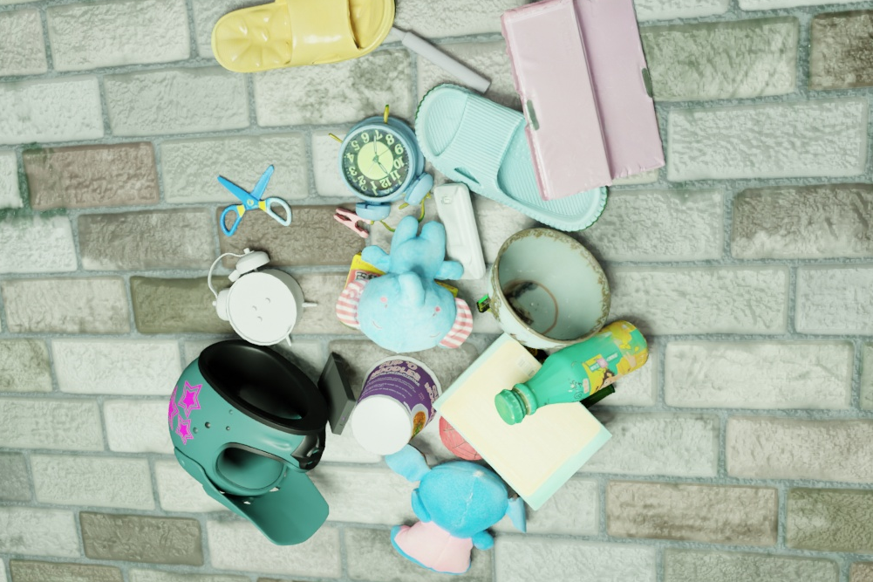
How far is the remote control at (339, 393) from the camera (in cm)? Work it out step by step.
Edge pixels: (330, 353), (342, 430)
Real size parallel to the image plane ≈ 10.9 cm
Size in pixels = √((342 - 330)² + (430 - 353)²) = 78 px
Focal length ≈ 800 px
Distance from the camera = focal length × real size / size in pixels = 800 × 10.9 / 78 = 111.8 cm
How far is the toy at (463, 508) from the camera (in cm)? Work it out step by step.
Edge pixels: (391, 529), (525, 528)
Real size parallel to the image plane ≈ 19.1 cm
Size in pixels = √((525 - 391)² + (529 - 528)²) = 134 px
Distance from the camera = focal length × real size / size in pixels = 800 × 19.1 / 134 = 114.0 cm
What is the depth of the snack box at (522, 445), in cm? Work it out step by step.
Edge pixels: (469, 365), (576, 472)
Real size parallel to the image plane ≈ 20.0 cm
Size in pixels = √((576 - 469)² + (472 - 365)²) = 151 px
Distance from the camera = focal length × real size / size in pixels = 800 × 20.0 / 151 = 106.0 cm
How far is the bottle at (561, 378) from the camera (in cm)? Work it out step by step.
Edge pixels: (498, 413), (643, 336)
Real size parallel to the image plane ≈ 20.7 cm
Size in pixels = √((643 - 498)² + (413 - 336)²) = 164 px
Distance from the camera = focal length × real size / size in pixels = 800 × 20.7 / 164 = 101.0 cm
